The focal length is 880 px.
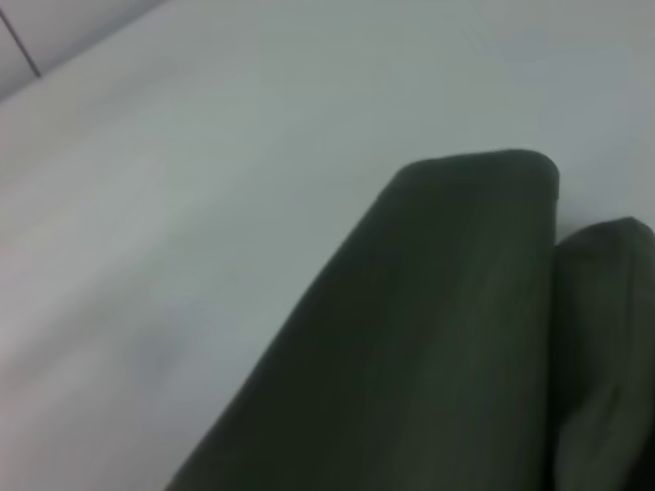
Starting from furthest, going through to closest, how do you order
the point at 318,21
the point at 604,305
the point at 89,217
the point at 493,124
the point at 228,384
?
the point at 318,21 > the point at 89,217 > the point at 493,124 > the point at 228,384 > the point at 604,305

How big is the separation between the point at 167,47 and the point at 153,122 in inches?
5.38

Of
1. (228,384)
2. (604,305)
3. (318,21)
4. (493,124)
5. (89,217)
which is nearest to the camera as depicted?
(604,305)

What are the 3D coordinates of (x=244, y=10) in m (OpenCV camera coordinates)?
(-0.070, -0.198, 0.742)

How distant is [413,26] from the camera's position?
0.596m

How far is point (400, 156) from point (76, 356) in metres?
0.195

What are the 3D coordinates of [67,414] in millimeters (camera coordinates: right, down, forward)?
(-117, 76, 407)

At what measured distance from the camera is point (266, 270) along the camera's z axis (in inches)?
17.06

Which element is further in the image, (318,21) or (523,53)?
(318,21)

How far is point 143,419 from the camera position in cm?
38.3

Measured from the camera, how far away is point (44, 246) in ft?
1.793

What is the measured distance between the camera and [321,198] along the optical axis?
0.468 metres

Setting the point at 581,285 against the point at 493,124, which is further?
the point at 493,124

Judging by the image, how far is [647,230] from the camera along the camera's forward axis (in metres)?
0.352

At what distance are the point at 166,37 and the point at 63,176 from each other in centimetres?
20.3

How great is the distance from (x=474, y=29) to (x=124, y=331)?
0.952 feet

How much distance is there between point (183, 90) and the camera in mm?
655

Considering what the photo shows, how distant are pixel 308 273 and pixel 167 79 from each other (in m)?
0.323

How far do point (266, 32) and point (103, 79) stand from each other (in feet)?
0.486

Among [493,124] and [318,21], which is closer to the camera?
[493,124]

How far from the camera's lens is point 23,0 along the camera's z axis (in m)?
0.779

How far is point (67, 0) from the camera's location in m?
0.799

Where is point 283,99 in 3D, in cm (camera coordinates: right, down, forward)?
(-2.9, -9.7, 58.2)
